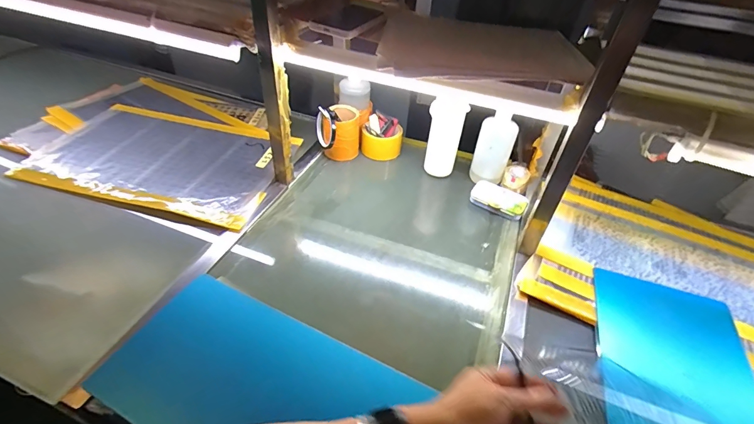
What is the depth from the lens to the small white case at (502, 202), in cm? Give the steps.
Edges: (471, 189), (525, 210)
Real span across the line of sight ~ 12.2 cm
Span in pixels = sqrt((525 - 471)**2 + (210 - 189)**2) = 58 px
Focal length ~ 380 px
Depth = focal length * real span / span in pixels = 380 * 12.2 / 58 = 79.9 cm
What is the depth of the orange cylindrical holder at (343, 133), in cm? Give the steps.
Edges: (347, 105), (339, 161)
Real span across the line of sight ~ 13.5 cm
Span in pixels = sqrt((347 - 339)**2 + (161 - 105)**2) = 57 px
Depth = focal length * real span / span in pixels = 380 * 13.5 / 57 = 90.0 cm
